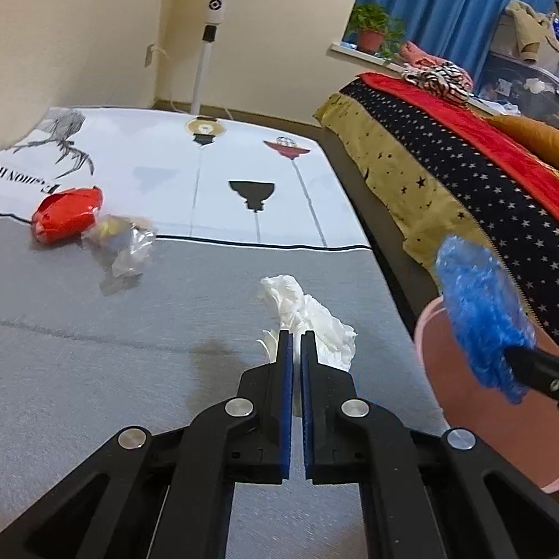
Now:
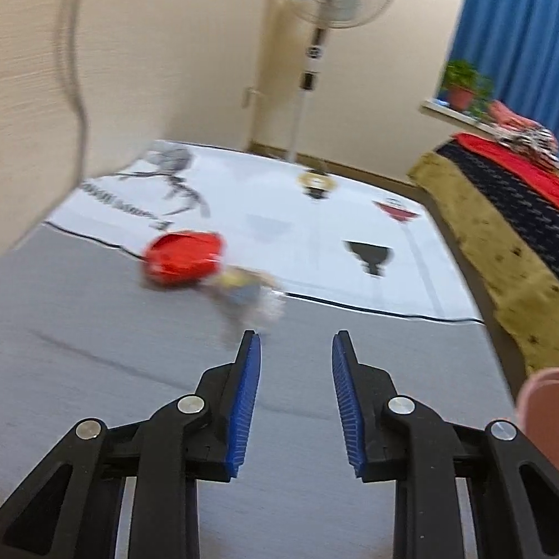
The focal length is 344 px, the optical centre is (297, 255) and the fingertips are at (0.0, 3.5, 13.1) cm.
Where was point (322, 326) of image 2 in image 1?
[199, 264]
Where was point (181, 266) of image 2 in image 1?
[60, 223]
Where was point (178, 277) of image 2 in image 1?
[59, 233]
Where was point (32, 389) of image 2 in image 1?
out of view
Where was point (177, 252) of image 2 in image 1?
[57, 210]
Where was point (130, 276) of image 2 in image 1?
[20, 240]
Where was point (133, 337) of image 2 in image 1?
[22, 296]
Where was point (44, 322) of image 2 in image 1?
out of view
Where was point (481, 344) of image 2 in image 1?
[371, 270]
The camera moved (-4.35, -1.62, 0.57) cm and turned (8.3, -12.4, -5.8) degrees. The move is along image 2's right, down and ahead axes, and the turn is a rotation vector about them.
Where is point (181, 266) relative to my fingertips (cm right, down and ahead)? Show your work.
Match in image 1: (60, 223)
Lens distortion: too large to triangulate
Estimated depth ≈ 26.5 cm
Right of the camera ≈ -9.4 cm
Down from the camera ≈ 0.9 cm
From the fingertips = (right, down, depth) − fingertips = (-9.4, 0.9, 26.5) − (0.0, 3.5, 13.1) = (-9.4, -2.6, 13.4) cm
Between the fingers? no
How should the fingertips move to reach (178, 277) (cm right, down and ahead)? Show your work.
Match in image 1: (59, 233)
Lens distortion: too large to triangulate
Estimated depth ≈ 26.5 cm
Right of the camera ≈ -9.6 cm
Down from the camera ≈ 1.7 cm
From the fingertips = (right, down, depth) − fingertips = (-9.6, 1.7, 26.5) − (0.0, 3.5, 13.1) = (-9.6, -1.8, 13.4) cm
Between the fingers? no
